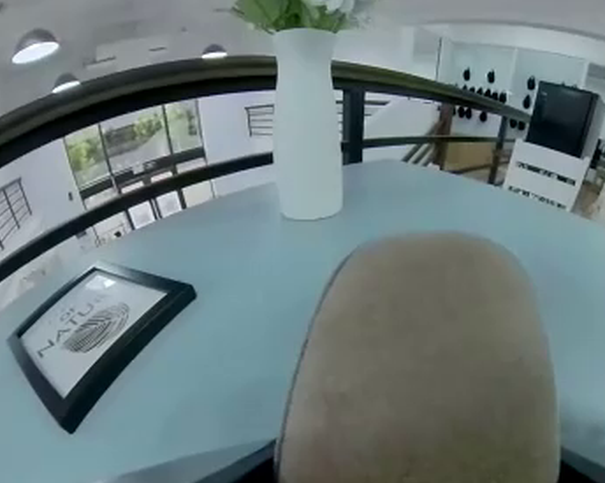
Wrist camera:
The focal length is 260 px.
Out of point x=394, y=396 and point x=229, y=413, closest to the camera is point x=394, y=396.
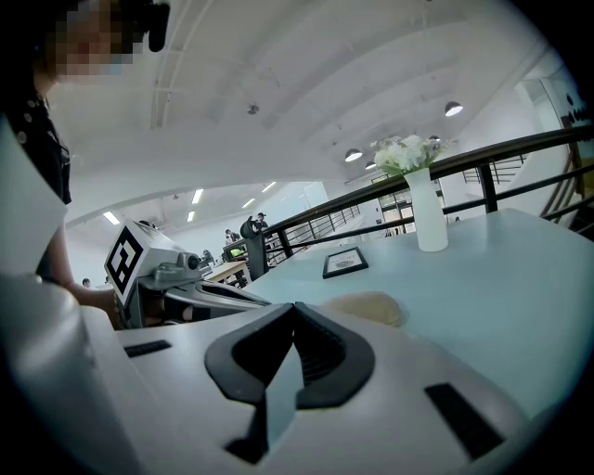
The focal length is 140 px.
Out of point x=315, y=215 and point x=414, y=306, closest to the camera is point x=414, y=306.
